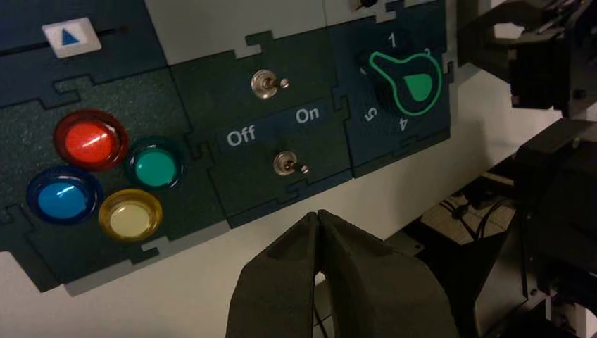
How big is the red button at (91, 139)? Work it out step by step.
Actual span: about 3.1 cm
Edges: (91, 110), (91, 170)
Span in the image = 170 - 110 = 60 px
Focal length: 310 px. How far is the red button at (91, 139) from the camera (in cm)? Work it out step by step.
Depth = focal length * actual span / span in the image = 310 * 3.1 / 60 = 16.0 cm
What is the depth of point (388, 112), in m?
0.23
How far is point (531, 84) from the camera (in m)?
0.15
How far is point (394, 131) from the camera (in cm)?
23.6
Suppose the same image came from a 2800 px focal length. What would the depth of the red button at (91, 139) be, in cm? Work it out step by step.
Depth = focal length * actual span / span in the image = 2800 * 3.1 / 60 = 144.7 cm
